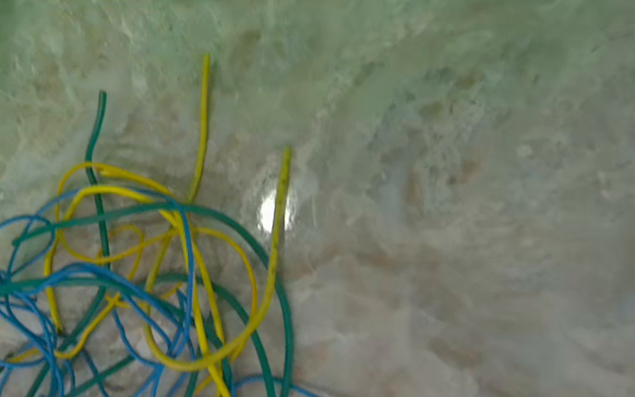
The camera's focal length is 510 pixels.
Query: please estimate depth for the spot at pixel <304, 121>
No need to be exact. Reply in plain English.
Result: It's roughly 222 millimetres from the lens.
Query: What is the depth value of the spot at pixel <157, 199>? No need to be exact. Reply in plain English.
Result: Close to 213 millimetres.
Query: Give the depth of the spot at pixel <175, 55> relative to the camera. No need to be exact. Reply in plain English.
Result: The camera is 225 millimetres from the spot at pixel <175, 55>.
